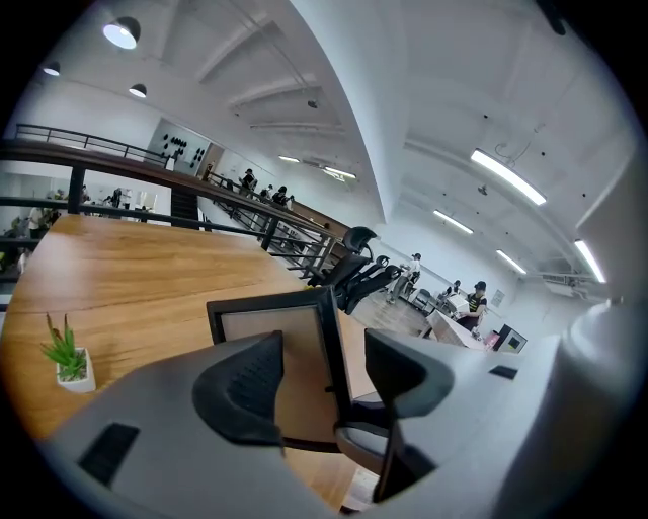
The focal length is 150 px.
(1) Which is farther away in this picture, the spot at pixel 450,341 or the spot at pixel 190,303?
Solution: The spot at pixel 450,341
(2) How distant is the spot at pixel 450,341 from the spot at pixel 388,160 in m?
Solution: 2.91 m
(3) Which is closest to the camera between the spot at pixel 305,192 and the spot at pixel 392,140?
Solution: The spot at pixel 392,140
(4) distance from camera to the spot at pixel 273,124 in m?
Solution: 3.75 m
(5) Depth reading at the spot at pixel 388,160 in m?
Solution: 2.33 m
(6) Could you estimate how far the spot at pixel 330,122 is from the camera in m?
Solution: 2.90 m
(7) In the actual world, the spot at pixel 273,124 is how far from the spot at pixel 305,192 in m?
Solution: 2.62 m
